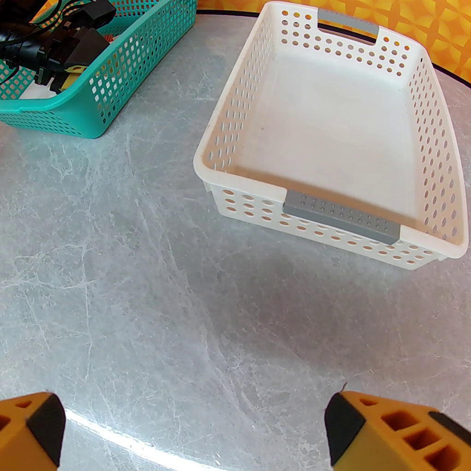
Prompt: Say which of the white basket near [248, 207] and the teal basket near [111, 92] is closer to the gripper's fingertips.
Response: The white basket

